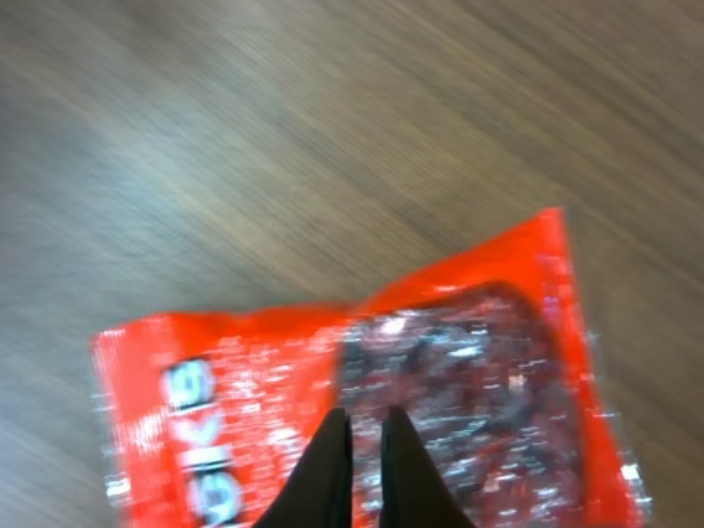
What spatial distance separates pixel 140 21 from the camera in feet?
0.605

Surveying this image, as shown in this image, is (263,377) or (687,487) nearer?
(263,377)

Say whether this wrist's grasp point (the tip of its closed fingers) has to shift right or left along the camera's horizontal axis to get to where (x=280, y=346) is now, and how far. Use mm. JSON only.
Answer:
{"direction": "left", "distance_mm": 25}

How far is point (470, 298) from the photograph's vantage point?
5.95 inches

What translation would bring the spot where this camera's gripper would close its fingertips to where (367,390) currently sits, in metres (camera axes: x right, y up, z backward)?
(0.002, -0.004, -0.048)

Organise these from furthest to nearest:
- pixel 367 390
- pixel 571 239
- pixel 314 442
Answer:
pixel 571 239
pixel 367 390
pixel 314 442

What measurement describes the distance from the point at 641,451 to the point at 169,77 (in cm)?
23.8

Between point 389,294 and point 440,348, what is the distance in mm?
30

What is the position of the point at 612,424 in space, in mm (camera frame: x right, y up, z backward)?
(105, -65, -187)

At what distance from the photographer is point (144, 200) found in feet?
0.577

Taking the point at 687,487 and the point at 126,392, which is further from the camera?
the point at 687,487

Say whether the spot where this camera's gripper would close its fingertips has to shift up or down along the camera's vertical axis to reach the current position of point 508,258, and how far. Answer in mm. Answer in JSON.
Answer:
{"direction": "up", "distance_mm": 36}

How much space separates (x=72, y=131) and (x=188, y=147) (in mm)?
41

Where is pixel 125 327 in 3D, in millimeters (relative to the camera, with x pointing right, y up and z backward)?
(-78, -22, -167)

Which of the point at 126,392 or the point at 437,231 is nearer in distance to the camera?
the point at 126,392

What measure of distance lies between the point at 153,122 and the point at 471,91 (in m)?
0.127

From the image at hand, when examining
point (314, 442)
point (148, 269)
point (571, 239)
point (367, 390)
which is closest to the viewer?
point (314, 442)

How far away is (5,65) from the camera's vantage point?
17.6cm

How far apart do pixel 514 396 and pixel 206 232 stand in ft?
0.395

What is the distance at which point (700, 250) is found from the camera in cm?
20.2

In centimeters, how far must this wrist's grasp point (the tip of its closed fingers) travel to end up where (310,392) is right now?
5.2

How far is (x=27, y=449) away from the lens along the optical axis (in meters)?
0.161

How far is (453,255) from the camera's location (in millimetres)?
178

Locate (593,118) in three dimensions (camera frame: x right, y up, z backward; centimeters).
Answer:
(10.6, 6.4, -20.4)

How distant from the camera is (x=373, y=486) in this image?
141mm

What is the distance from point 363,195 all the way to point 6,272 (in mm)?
128

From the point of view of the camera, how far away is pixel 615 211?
199 millimetres
